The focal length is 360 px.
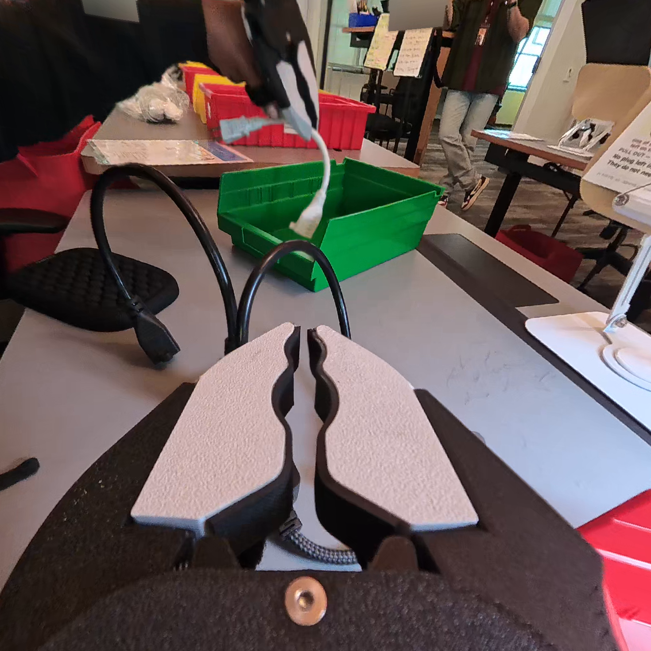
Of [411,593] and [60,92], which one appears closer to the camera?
[411,593]

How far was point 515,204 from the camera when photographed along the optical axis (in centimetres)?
382.6

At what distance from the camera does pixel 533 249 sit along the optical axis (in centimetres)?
231.0

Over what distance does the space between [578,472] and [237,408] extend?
33.1cm

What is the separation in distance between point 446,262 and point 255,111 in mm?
599

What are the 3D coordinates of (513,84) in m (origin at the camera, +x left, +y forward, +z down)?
(-2.378, 4.933, -3.052)

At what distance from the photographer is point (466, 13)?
9.141ft

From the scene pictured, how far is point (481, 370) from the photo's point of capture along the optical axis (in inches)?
15.51

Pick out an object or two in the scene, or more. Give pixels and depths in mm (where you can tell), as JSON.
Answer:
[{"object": "grey table", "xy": [457, 331], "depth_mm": 452}, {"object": "grey braided cable", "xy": [315, 547]}, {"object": "black chair", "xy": [89, 289], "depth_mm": 389}, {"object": "white stand", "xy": [641, 363], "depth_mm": 423}]

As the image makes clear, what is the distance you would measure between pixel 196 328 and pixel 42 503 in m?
0.211

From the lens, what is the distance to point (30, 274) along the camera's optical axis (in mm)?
402

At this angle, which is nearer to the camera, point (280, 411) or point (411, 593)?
point (411, 593)

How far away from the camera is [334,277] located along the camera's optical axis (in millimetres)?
287

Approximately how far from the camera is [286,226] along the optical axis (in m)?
0.645

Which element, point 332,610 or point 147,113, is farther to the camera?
point 147,113

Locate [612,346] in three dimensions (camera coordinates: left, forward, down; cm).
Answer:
(-34.5, 45.0, 2.8)

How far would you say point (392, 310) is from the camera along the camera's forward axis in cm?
47.1

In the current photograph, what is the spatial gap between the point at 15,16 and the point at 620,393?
70.0 cm
